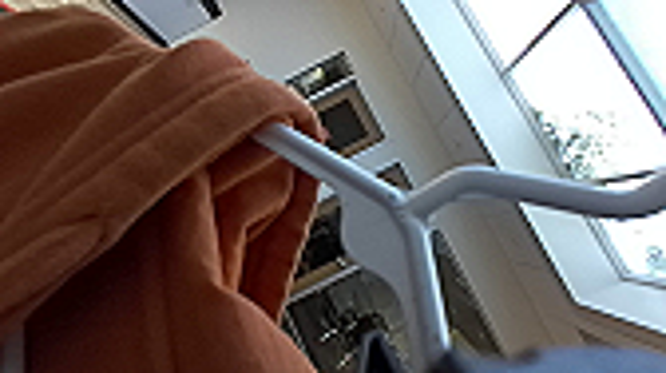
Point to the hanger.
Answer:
(418, 212)

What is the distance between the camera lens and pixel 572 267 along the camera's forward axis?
3421 millimetres
